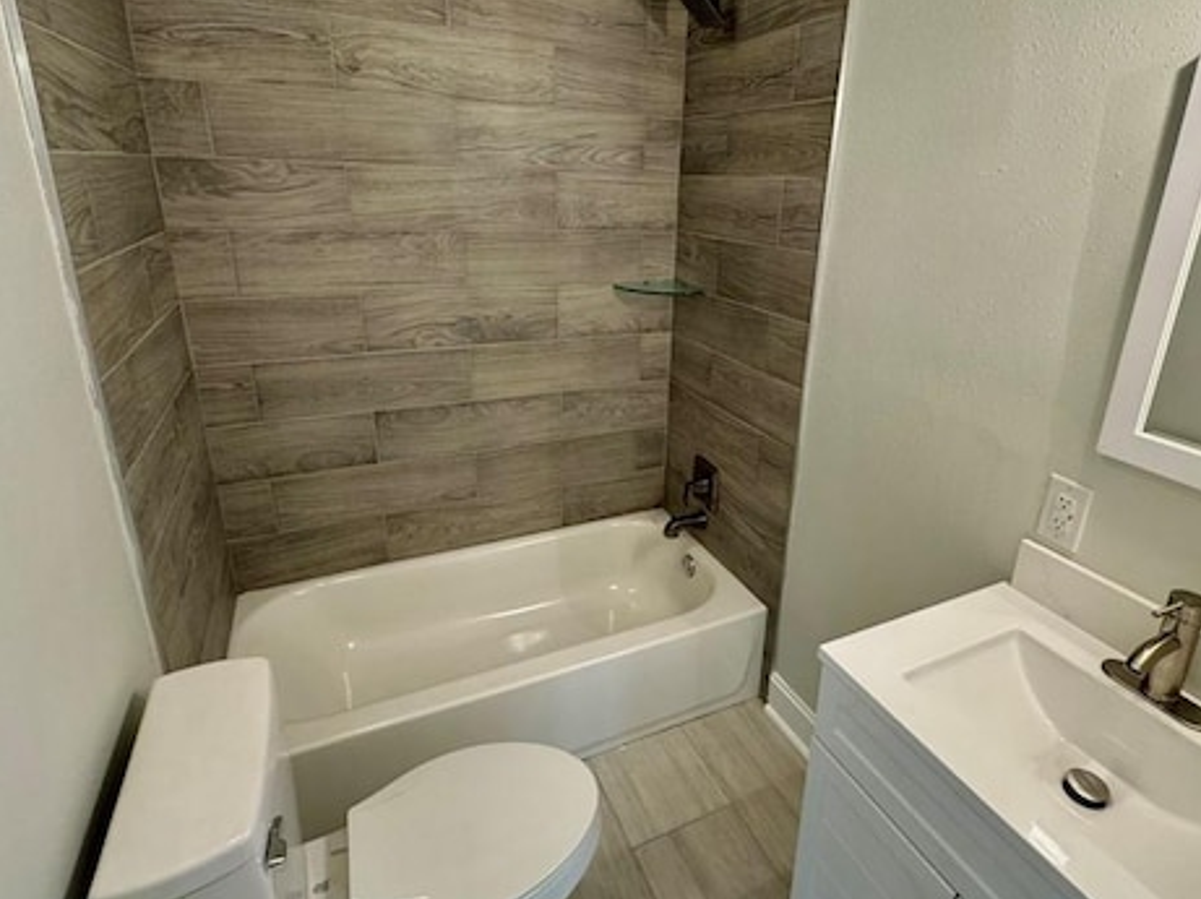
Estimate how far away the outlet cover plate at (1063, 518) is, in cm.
113.4
